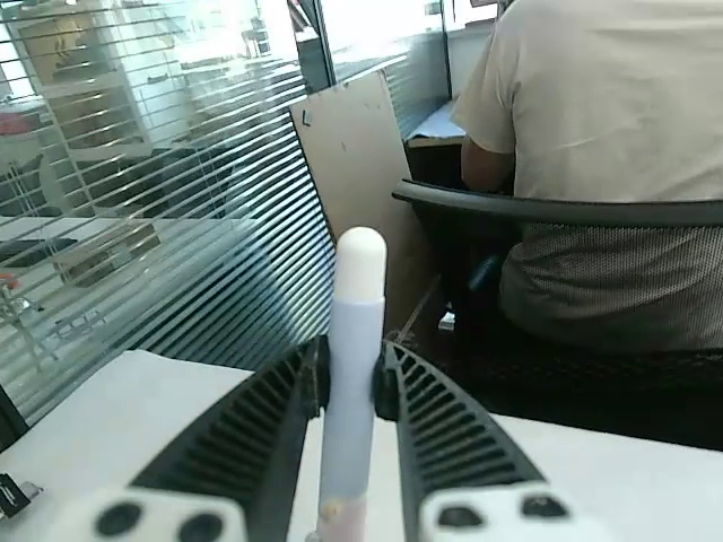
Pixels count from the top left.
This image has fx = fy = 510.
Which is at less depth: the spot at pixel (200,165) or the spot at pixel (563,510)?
the spot at pixel (563,510)
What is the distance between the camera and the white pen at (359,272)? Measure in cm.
13.2 cm
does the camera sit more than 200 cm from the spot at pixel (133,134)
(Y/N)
N
